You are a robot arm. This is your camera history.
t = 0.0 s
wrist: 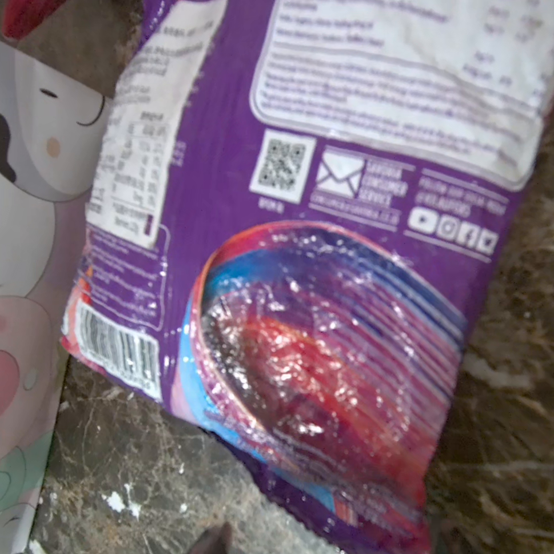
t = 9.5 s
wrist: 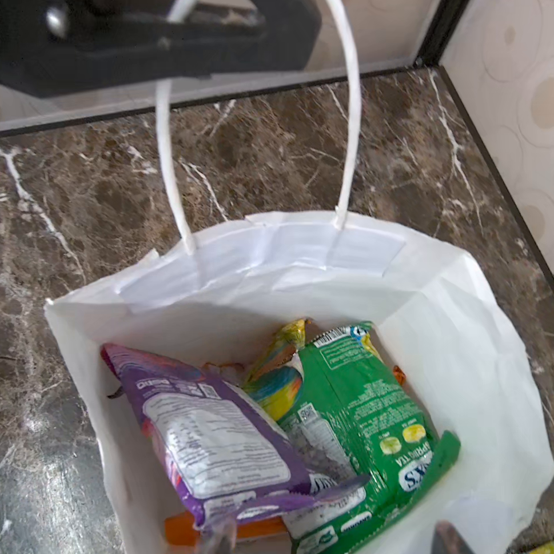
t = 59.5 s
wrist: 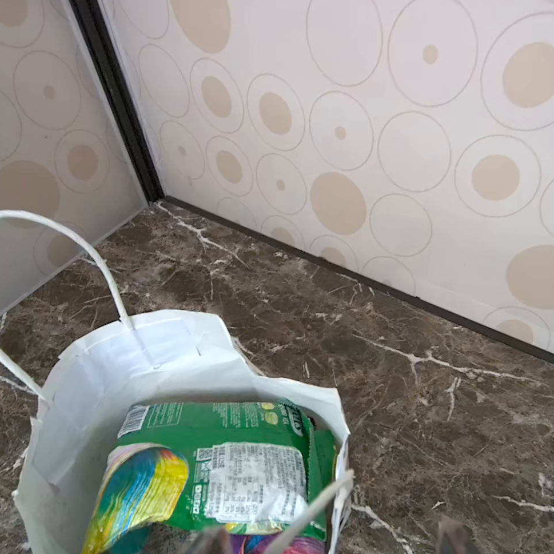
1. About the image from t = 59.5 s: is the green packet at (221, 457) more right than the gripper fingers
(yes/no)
no
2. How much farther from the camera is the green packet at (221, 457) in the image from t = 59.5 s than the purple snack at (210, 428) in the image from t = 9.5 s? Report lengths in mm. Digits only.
60
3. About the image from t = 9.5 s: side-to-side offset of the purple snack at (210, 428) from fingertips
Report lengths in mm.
left: 58
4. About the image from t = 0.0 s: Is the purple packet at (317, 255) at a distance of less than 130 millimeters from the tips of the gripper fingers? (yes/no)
yes
